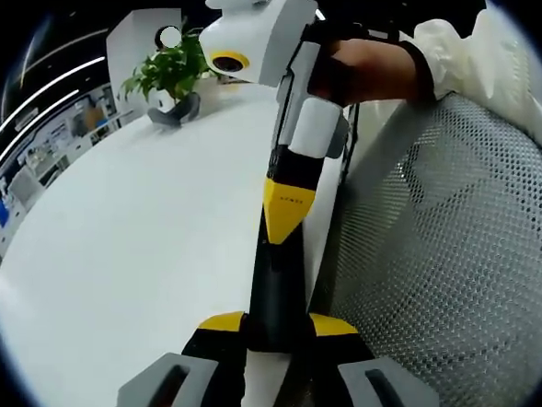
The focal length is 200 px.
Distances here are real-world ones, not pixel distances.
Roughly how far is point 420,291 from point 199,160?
33.9 cm

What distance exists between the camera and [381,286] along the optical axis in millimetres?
113

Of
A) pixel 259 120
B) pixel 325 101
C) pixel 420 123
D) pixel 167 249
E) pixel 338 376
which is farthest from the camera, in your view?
pixel 259 120

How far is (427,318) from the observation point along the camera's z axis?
0.07 meters

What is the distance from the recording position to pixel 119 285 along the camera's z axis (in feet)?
0.46

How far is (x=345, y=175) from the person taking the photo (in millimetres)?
239

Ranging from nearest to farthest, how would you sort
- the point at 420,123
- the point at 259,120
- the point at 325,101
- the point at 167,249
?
the point at 325,101 → the point at 420,123 → the point at 167,249 → the point at 259,120

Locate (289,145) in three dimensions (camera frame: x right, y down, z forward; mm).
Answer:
(9, -28, 92)

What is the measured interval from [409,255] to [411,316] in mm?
43

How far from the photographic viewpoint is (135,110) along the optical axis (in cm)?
204.2

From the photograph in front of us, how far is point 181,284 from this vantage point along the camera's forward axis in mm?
145

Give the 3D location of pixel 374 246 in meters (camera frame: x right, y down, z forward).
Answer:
(0.084, 0.034, 0.140)

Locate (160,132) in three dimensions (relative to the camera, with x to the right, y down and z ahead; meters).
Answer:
(-0.339, -0.223, 0.500)

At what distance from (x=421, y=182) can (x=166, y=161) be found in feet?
1.27

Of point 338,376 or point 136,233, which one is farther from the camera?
point 136,233

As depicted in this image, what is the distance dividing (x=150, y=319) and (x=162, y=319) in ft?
0.04

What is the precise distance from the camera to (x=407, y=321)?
0.257 ft

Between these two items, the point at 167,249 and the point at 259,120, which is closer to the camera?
the point at 167,249

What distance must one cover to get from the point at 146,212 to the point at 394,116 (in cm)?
33.2

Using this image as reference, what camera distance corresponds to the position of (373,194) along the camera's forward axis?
17.1 centimetres

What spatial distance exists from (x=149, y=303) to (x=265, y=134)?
1.142ft

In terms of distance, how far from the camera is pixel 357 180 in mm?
208
